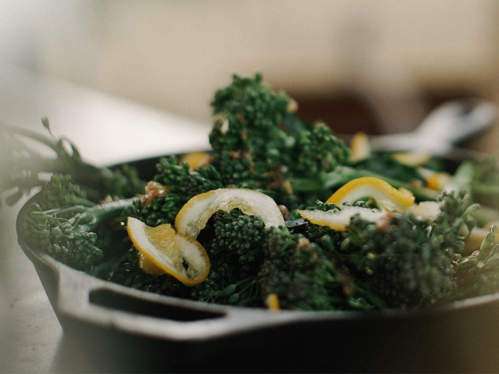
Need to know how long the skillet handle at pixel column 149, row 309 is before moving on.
0.086 m
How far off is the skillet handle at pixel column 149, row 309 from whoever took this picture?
0.249 m
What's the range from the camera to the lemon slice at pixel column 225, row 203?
0.295 m
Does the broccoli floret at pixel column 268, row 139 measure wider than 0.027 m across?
yes
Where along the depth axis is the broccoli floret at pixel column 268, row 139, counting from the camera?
0.357 m
